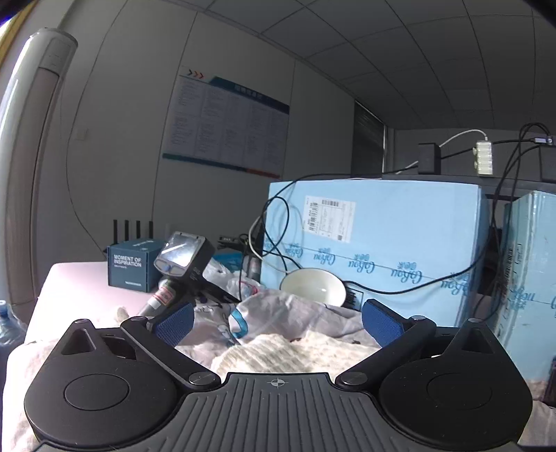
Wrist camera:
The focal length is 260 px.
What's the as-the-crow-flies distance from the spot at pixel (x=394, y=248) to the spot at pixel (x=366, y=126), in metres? 3.676 m
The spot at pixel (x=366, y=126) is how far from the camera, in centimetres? 343.7 cm
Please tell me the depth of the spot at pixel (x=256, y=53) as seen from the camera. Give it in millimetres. 2010 mm
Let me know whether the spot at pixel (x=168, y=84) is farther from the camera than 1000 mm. Yes
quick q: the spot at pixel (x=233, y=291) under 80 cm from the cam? Yes
